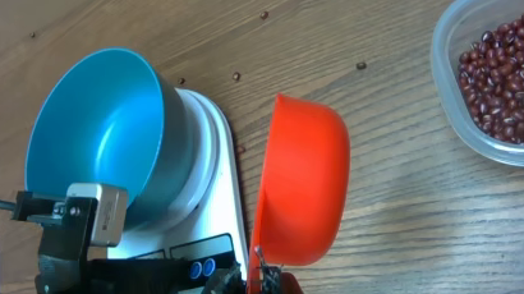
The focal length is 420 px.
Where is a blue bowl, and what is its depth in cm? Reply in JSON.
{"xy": [111, 138], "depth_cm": 42.2}
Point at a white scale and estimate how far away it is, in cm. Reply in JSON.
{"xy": [197, 233], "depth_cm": 36.7}
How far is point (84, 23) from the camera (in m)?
0.582
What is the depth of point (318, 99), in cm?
37.0
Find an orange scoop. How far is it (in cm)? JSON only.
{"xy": [304, 177], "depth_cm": 12.5}
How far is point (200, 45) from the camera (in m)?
0.461
